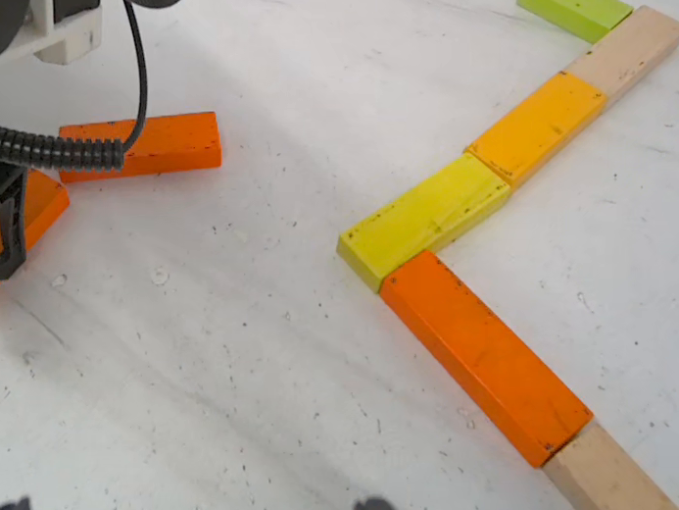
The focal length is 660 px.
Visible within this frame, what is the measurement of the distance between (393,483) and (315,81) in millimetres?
221

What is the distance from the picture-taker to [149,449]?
0.895 ft

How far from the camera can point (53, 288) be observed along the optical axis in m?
0.303

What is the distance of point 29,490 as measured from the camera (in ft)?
0.841

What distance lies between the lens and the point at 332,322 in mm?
317

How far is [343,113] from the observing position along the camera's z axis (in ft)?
1.283

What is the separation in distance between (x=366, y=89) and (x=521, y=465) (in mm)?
208

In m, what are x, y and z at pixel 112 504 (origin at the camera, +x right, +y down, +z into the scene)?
(-0.091, 0.091, 0.260)

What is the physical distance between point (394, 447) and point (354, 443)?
0.016m

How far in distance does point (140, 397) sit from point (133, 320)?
0.035 metres

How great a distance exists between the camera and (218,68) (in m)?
0.401

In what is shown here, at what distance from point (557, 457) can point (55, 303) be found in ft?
0.719

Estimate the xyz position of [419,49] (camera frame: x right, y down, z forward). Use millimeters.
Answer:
(48, -124, 431)

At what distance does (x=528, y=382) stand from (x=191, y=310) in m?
0.145

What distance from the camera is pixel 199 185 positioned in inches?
13.71

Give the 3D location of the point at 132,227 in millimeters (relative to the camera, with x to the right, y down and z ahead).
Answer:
(-108, -13, 329)

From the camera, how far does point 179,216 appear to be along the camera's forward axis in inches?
13.22

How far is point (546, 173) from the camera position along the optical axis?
0.385 m
